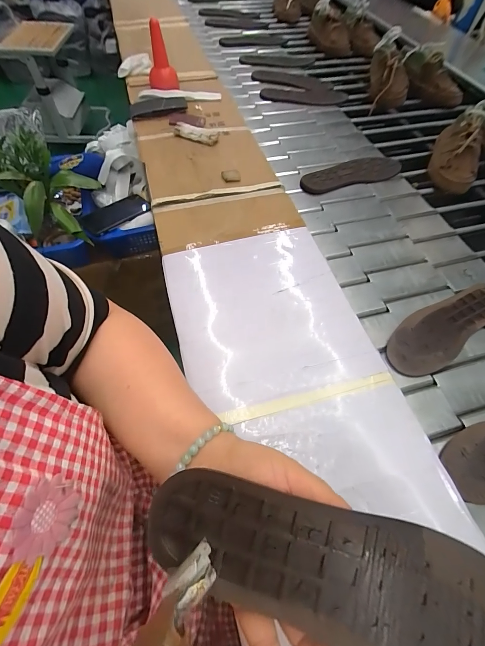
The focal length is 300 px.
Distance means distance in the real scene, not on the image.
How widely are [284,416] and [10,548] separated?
0.251 meters

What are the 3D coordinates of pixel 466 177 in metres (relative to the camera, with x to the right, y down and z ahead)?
(0.471, -0.306, 0.632)

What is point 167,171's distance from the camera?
0.582m

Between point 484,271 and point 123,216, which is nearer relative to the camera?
point 484,271

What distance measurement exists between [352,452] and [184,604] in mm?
227

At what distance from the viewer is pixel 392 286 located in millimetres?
514

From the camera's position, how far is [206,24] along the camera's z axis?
1.192m

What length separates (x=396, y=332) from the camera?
0.458 metres

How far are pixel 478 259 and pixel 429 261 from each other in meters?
0.090

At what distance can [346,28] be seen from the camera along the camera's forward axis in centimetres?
108.8

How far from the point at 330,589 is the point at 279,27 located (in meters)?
1.640

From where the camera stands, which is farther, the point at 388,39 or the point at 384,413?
the point at 388,39

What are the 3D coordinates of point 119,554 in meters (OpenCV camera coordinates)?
(-0.093, 0.175, 0.227)

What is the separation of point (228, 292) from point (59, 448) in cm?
29.6

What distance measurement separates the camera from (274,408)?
0.350 meters

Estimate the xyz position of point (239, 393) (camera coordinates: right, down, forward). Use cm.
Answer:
(-0.4, 8.5, 36.1)

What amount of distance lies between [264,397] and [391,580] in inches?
8.05

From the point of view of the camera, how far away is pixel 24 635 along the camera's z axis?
0.153 m

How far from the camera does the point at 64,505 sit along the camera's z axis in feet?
0.569

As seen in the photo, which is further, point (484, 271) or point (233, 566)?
point (484, 271)

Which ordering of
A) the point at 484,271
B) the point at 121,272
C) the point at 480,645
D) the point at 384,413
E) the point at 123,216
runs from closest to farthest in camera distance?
1. the point at 480,645
2. the point at 384,413
3. the point at 484,271
4. the point at 123,216
5. the point at 121,272

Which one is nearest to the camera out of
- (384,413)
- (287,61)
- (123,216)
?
(384,413)

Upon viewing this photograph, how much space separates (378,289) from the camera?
509 mm
